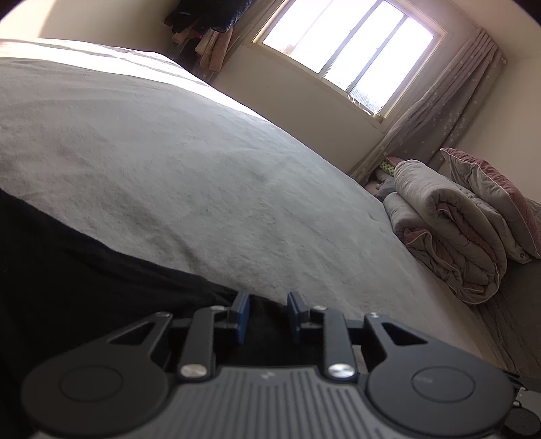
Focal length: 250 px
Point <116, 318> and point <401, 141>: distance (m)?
2.197 m
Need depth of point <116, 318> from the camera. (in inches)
3.9 in
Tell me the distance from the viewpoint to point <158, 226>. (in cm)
17.1 cm
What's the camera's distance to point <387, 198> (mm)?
1108 mm
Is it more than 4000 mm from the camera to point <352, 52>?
no
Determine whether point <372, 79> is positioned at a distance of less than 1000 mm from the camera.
no
